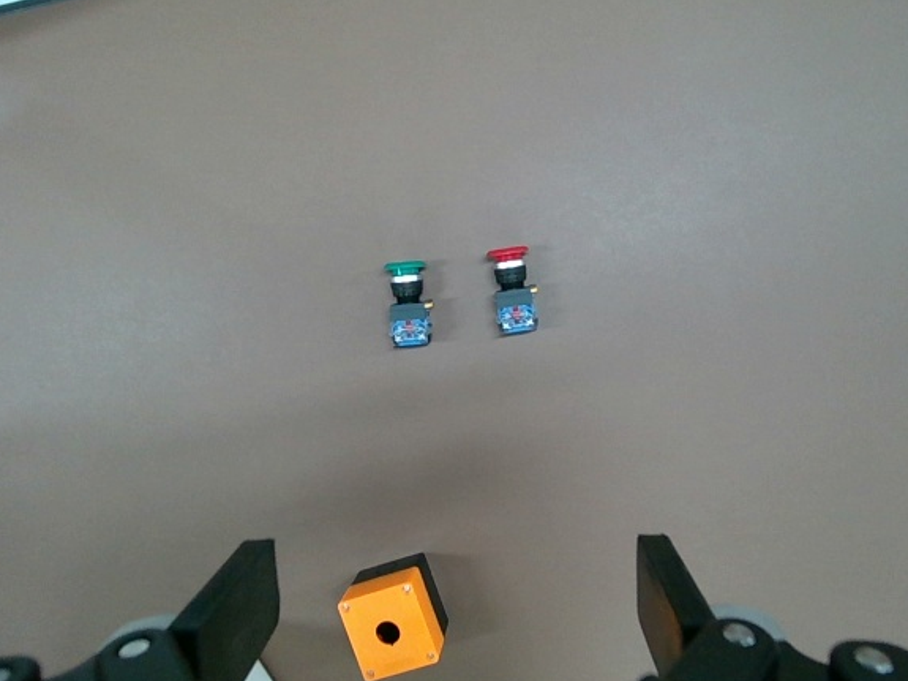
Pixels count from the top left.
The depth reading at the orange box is 54.3 cm.
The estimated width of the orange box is 8.8 cm.
